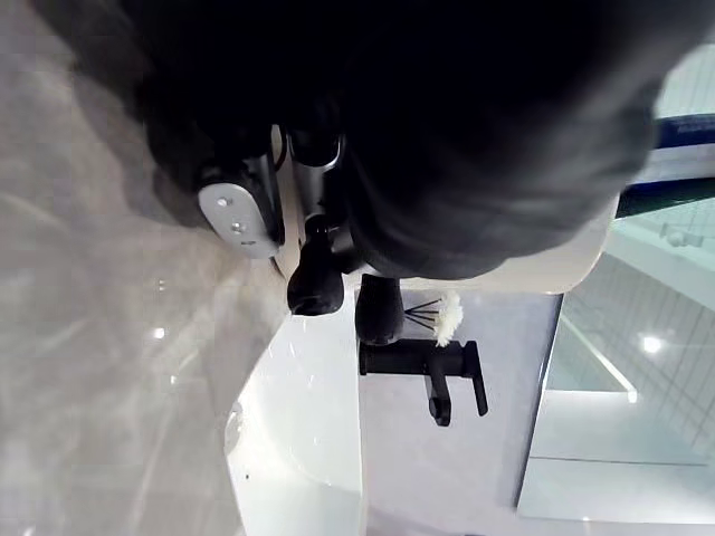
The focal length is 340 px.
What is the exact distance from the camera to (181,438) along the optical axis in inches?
4.26

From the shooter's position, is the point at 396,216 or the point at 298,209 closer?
the point at 396,216

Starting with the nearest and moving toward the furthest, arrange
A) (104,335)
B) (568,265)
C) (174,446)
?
1. (104,335)
2. (174,446)
3. (568,265)

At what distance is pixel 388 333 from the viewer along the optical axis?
110 millimetres

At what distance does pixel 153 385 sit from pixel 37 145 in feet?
0.22

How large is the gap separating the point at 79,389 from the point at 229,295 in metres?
0.06

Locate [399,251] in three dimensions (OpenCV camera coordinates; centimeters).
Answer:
(0.7, -0.7, 8.0)

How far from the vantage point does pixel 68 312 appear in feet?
0.25

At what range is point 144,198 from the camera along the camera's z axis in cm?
9.7

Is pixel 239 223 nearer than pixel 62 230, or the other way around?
pixel 62 230

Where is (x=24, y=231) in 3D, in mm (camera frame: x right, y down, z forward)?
(-71, -10, 69)

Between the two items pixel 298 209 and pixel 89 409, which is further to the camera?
pixel 298 209

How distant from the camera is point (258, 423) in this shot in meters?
0.43

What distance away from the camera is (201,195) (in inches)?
3.59

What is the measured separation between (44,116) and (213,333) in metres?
0.08

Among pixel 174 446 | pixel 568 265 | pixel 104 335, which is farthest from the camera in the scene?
pixel 568 265

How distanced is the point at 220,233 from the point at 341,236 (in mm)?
40

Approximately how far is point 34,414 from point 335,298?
0.07m

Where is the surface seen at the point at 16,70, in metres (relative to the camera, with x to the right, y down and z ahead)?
(-0.077, -0.046, 0.071)

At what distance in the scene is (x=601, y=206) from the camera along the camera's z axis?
64mm

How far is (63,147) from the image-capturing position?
0.08m

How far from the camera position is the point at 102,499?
3.22 inches

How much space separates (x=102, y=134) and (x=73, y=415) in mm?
69
